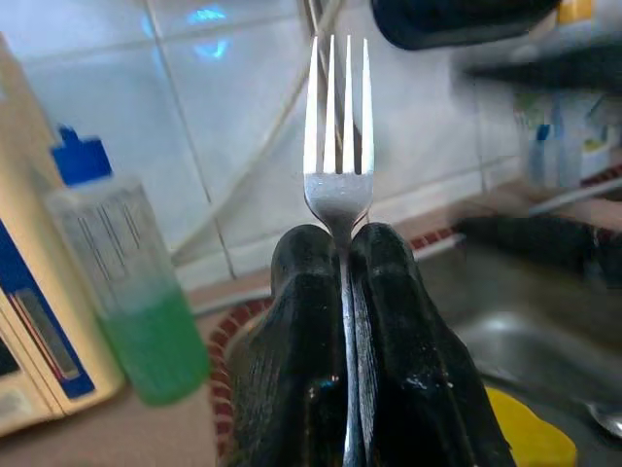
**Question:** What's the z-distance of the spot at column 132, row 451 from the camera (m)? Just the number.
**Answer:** 0.26

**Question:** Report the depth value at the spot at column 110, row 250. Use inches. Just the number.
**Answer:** 10

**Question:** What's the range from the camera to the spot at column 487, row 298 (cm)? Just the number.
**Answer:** 50

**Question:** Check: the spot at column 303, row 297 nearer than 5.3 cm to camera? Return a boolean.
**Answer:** False

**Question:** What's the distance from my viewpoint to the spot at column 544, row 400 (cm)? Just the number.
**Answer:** 41

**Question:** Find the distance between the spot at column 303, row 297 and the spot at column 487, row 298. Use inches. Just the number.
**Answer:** 20

